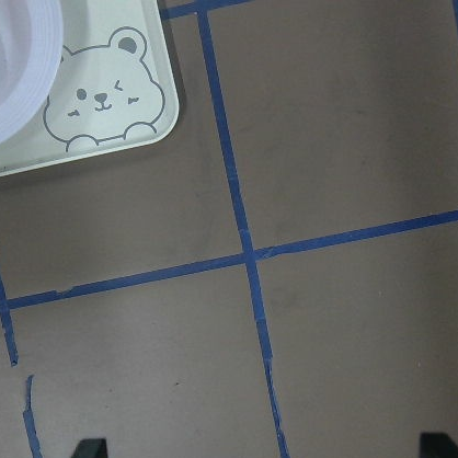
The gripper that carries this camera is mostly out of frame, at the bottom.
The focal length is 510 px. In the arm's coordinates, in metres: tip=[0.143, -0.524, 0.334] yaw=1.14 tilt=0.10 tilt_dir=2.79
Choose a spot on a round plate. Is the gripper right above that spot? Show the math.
Round plate: at (6, 82)
Going straight down, the gripper lands at: (239, 317)
Error right in the image: about -0.212 m
Error up in the image: about 0.227 m
Image right, in the arm's axes = (cos(yaw), sin(yaw)) = (cos(1.14), sin(1.14)) = (0.418, 0.909)
Image up, in the arm's axes = (-sin(yaw), cos(yaw)) = (-0.909, 0.418)
Move = error right * image right + error up * image up = -0.212 * (0.418, 0.909) + 0.227 * (-0.909, 0.418) = (-0.295, -0.098) m
Target = tip + move = (0.143, -0.524) + (-0.295, -0.098) = (-0.152, -0.622) m
Length of the move = sqrt((-0.295)^2 + (-0.098)^2) = 0.311 m
Lined up (within 0.02 m)? 0.311 >= 0.02, so no
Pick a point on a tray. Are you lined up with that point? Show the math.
Tray: at (34, 149)
Going straight down, the gripper lands at: (239, 317)
Error right in the image: about -0.189 m
Error up in the image: about 0.165 m
Image right, in the arm's axes = (cos(yaw), sin(yaw)) = (cos(1.14), sin(1.14)) = (0.418, 0.909)
Image up, in the arm's axes = (-sin(yaw), cos(yaw)) = (-0.909, 0.418)
Move = error right * image right + error up * image up = -0.189 * (0.418, 0.909) + 0.165 * (-0.909, 0.418) = (-0.229, -0.103) m
Target = tip + move = (0.143, -0.524) + (-0.229, -0.103) = (-0.086, -0.627) m
Length of the move = sqrt((-0.229)^2 + (-0.103)^2) = 0.251 m
Lined up (within 0.02 m)? 0.251 >= 0.02, so no
